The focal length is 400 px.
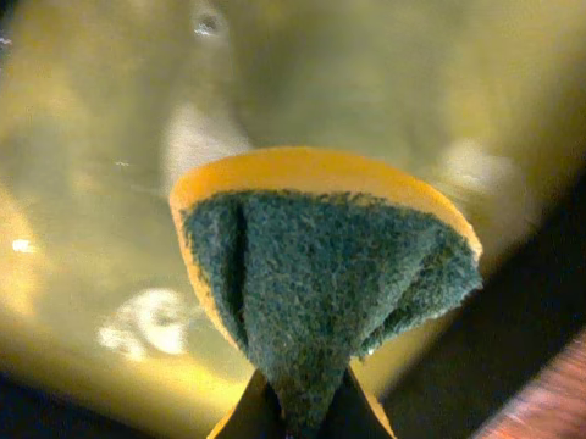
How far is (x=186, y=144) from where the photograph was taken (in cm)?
12.6

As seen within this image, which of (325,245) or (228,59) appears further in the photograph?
(228,59)

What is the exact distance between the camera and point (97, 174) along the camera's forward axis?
129 mm

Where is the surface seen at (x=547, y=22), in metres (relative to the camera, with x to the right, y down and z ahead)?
(0.076, -0.059, 0.115)

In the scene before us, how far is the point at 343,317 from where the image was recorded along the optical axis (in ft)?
0.23

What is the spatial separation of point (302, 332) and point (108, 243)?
0.09m

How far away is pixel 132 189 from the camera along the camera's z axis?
13.1 cm

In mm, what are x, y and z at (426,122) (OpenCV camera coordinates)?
(43, -31, 125)

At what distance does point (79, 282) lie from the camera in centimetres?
14.2

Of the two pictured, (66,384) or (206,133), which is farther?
(66,384)

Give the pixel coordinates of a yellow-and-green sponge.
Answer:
(319, 274)

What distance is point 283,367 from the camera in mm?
70

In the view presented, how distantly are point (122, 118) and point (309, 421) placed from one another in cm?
10.4

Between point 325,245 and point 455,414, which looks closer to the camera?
point 325,245

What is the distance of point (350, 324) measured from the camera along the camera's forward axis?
70 millimetres

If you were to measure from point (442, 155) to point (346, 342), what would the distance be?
8.3 cm

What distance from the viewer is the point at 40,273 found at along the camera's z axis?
14.0 cm

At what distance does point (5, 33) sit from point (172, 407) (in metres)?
0.14
